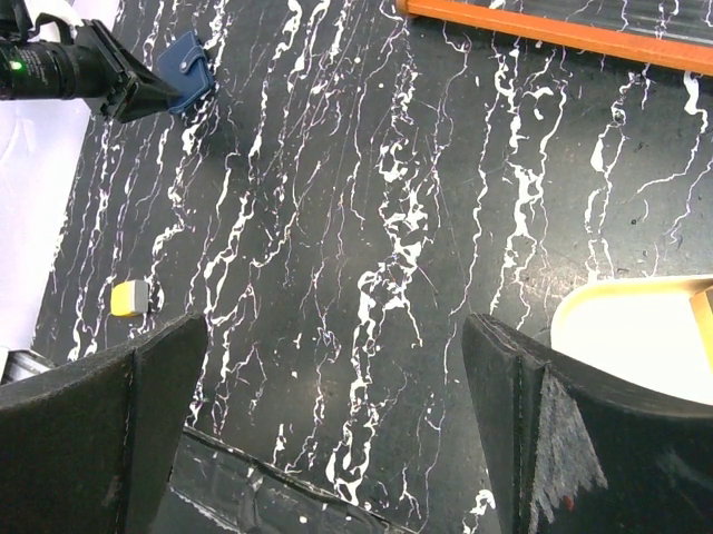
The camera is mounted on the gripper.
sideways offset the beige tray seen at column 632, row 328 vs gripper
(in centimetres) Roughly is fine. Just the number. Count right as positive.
+21
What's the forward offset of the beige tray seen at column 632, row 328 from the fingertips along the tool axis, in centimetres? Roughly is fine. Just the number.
8
